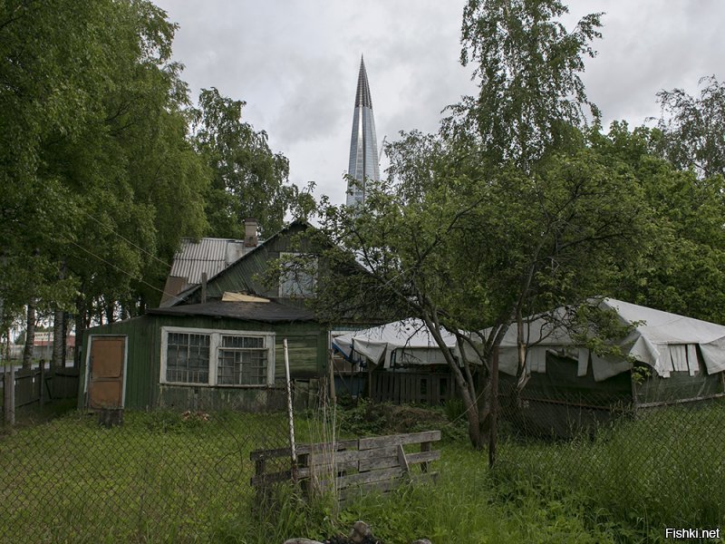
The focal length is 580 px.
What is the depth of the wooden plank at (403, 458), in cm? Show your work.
Endpoints: (398, 444), (407, 473)
Actual size ≈ 28.8 cm
Size in the image = √((407 - 398)² + (473 - 444)²) = 30 px
Distance = focal length · actual size / size in the image = 580 · 28.8 / 30 = 556.8 cm
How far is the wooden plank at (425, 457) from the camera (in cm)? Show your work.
Endpoints: (406, 459), (440, 455)
Actual size ≈ 34.6 cm
Size in the image = √((440 - 406)² + (459 - 455)²) = 34 px
Distance = focal length · actual size / size in the image = 580 · 34.6 / 34 = 590.2 cm
